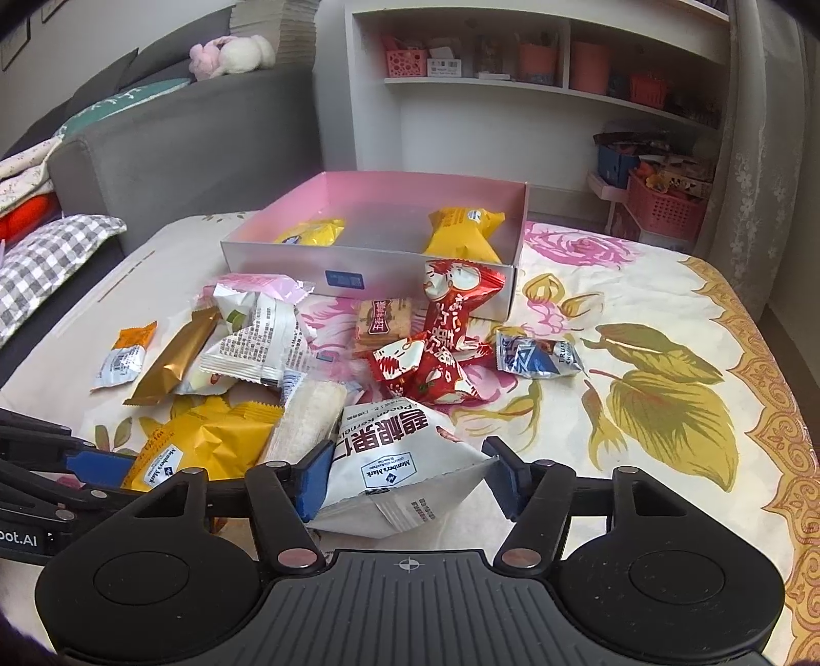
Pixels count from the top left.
Q1. Before the grasp: does the blue-white packet near 538,354 fit within a 60 mm grip aperture?
1) Yes
2) No
A1. 1

Q2. i need the depth for the sofa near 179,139
1) 540 mm
2) 309 mm
A2. 1

Q3. Say which is more distant from the camera: the pink-lined box or the white pecan kernel packet near 405,456.
1) the white pecan kernel packet
2) the pink-lined box
A3. 2

